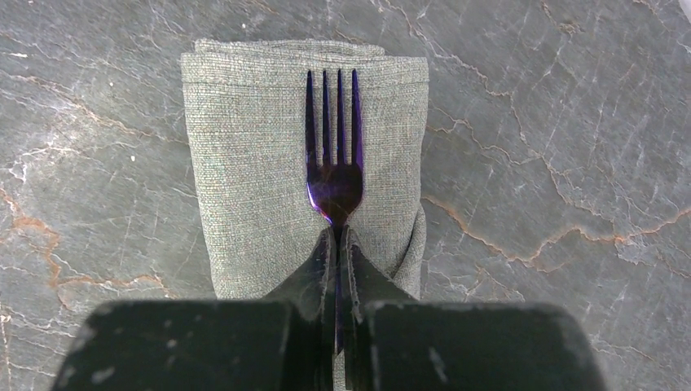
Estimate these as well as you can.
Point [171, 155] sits 5.7 inches from the camera.
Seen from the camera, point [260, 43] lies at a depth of 5.2 inches.
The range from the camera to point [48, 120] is 5.2 inches.
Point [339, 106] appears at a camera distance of 5.5 inches.
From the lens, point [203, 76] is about 5.0 inches away.
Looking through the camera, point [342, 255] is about 4.4 inches away.
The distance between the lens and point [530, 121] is 7.4 inches.
